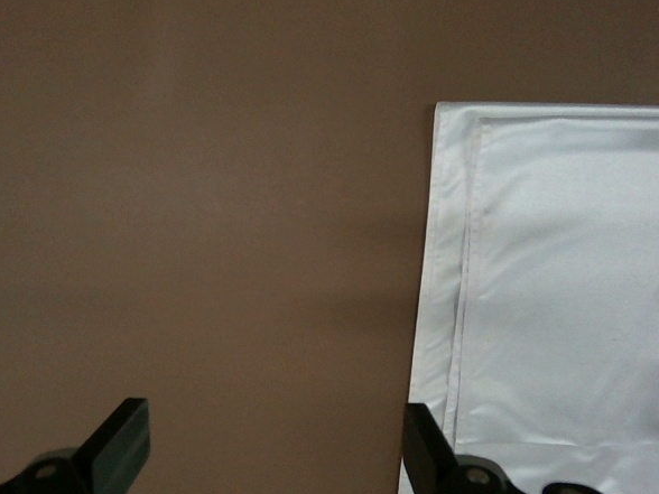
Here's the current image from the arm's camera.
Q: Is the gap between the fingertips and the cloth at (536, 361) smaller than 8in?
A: No.
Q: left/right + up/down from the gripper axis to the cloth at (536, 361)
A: Right 10.4in; down 3.0in.
